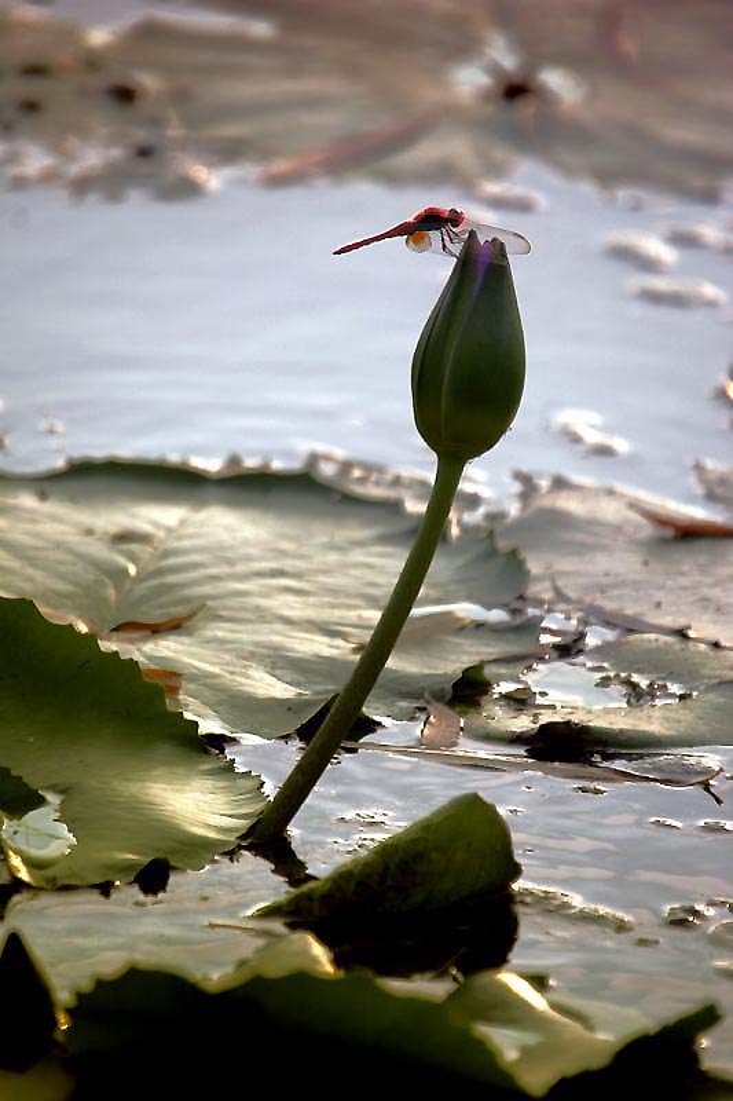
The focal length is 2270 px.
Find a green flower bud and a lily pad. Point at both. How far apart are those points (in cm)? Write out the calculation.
Green flower bud: pixel (471, 357), depth ~ 64.6 cm
Lily pad: pixel (416, 869), depth ~ 66.7 cm
Difference across the image ~ 15.0 cm
Depth difference = 66.7 - 64.6 = 2.1 cm
Straight-line distance = sqrt(difference across the image**2 + depth difference**2) = sqrt(15.0**2 + 2.1**2) = 15.1 cm
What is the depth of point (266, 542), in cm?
94.0
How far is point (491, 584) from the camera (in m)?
0.911
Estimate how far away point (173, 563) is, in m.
0.904
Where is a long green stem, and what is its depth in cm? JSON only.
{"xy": [365, 662], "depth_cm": 67.5}
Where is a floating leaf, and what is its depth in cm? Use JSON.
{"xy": [352, 1028], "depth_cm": 55.8}
